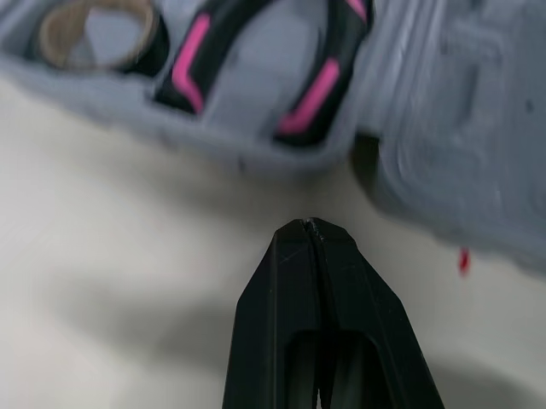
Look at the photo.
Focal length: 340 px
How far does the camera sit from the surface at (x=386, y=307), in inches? 2.4 inches
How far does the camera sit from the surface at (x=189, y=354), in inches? 3.6 inches
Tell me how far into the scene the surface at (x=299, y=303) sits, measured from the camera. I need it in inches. 2.4 inches
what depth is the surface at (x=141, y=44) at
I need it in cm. 10.7 centimetres
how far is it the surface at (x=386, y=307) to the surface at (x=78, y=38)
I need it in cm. 12.2 centimetres
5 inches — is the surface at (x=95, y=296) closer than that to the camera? yes
